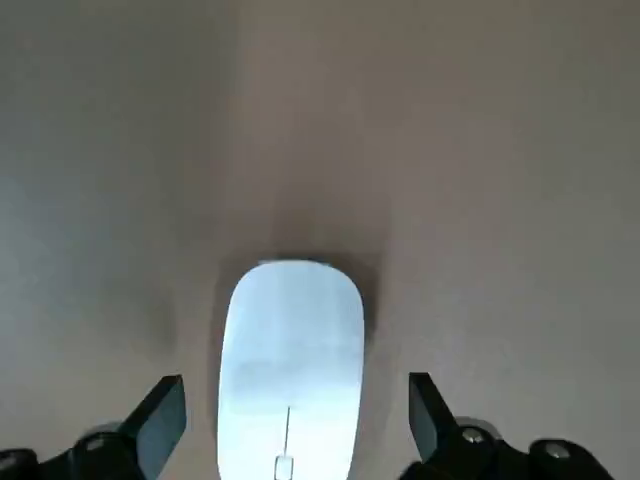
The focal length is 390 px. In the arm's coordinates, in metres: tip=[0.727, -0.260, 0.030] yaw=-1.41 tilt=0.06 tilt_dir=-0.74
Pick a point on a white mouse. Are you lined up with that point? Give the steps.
White mouse: pixel (290, 390)
Where the gripper would land: (300, 376)
Offset right in the picture: about -0.004 m
Offset up in the picture: about -0.005 m
Picture right, in the arm's axes = (cos(yaw), sin(yaw)) = (cos(-1.41), sin(-1.41)) = (0.160, -0.987)
Picture up, in the arm's axes = (-sin(yaw), cos(yaw)) = (0.987, 0.160)
Move = offset right * picture right + offset up * picture up = -0.004 * (0.160, -0.987) + (-0.005) * (0.987, 0.160) = (-0.006, 0.003) m
Target = tip + move = (0.727, -0.260) + (-0.006, 0.003) = (0.721, -0.257) m
Length of the move = sqrt((-0.006)^2 + 0.003^2) = 0.007 m
Lined up (within 0.02 m)? 0.007 < 0.02, so yes
